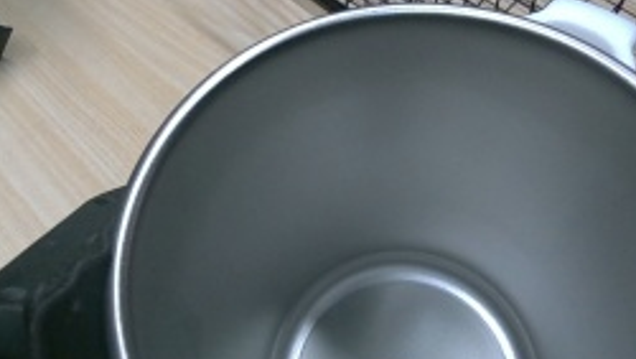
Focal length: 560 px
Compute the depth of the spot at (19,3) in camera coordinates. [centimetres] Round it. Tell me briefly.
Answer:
Looks like 31 cm.
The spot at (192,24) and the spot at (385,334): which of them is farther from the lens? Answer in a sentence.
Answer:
The spot at (192,24) is further.
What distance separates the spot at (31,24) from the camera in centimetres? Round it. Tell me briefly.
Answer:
Close to 30 cm.
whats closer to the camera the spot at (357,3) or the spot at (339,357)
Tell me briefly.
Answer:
Looks like the spot at (339,357).
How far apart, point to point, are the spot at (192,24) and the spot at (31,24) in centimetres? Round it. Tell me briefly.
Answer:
Around 9 cm.
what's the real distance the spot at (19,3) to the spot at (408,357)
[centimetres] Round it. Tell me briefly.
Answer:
Close to 30 cm.
